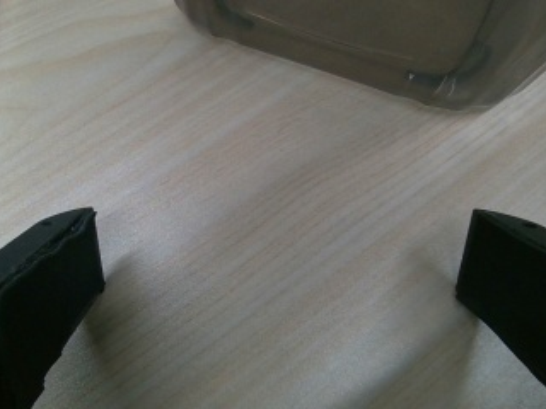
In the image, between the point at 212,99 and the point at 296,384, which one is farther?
the point at 212,99

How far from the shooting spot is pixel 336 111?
0.13 metres

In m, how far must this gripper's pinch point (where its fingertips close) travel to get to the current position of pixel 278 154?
0.02

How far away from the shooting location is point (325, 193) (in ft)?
0.37

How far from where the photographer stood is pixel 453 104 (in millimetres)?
128

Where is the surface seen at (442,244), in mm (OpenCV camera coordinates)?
(48, 11, 108)

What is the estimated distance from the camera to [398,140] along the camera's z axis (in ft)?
0.40

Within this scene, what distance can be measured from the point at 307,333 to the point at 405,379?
2.5cm

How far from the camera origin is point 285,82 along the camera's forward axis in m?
0.13

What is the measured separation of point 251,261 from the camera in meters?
0.10

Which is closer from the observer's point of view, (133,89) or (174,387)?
(174,387)

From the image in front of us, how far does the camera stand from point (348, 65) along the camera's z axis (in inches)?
5.29

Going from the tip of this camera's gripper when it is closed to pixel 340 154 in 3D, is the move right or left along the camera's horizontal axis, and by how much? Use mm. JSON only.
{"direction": "right", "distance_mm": 20}

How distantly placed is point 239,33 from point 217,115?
0.126 ft

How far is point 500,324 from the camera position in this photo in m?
0.08

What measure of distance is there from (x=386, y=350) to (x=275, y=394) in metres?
0.03

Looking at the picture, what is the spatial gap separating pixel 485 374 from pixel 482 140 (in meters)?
0.07

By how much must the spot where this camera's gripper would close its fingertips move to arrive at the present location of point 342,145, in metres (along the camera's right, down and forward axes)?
(0.021, -0.026, 0.006)

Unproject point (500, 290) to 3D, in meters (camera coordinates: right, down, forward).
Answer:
(0.046, 0.018, 0.079)

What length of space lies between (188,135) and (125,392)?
7.6cm

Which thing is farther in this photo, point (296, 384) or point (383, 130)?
point (383, 130)

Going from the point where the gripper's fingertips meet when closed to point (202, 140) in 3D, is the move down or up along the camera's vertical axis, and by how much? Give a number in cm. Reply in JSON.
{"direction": "up", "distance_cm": 2.8}

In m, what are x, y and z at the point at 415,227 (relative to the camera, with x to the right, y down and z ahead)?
(0.041, 0.007, 0.109)

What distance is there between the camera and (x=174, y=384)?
8.8 cm

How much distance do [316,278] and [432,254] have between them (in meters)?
0.03
